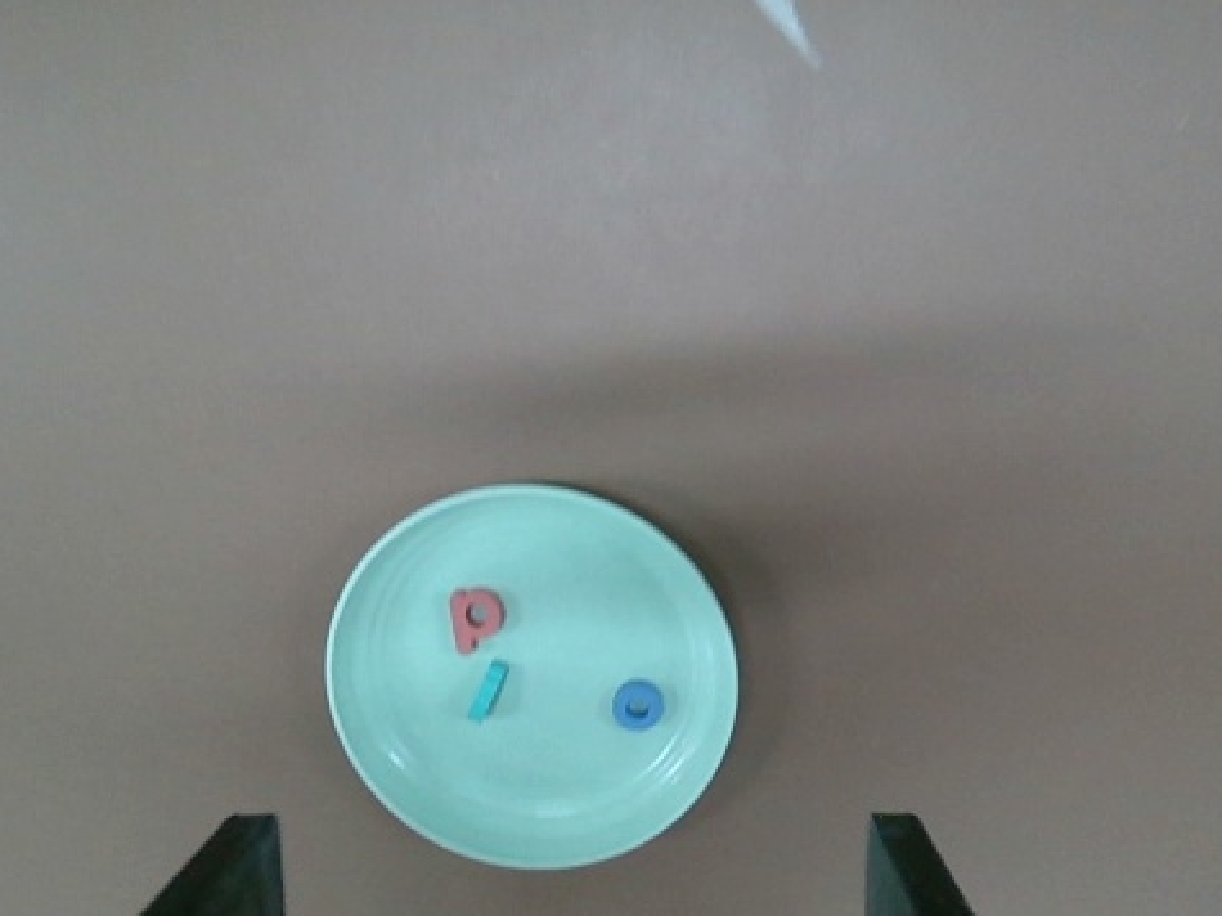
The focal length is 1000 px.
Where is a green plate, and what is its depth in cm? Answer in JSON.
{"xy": [549, 783], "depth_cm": 50.9}
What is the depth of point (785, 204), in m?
0.446
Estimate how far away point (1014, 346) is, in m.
0.455
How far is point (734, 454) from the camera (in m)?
0.473
